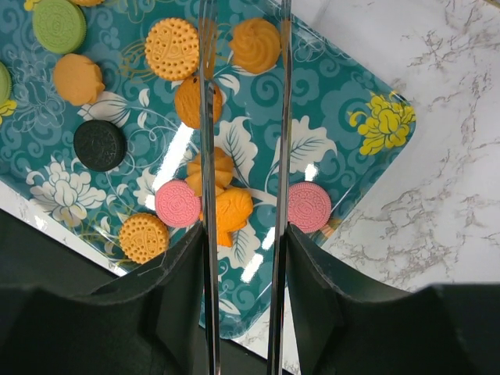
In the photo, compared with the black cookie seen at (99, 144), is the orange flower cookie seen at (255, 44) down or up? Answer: up
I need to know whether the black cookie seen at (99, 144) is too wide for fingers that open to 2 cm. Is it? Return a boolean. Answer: True
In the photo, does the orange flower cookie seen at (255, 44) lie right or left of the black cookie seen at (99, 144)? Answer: right
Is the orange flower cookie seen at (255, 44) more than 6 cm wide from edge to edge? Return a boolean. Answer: False
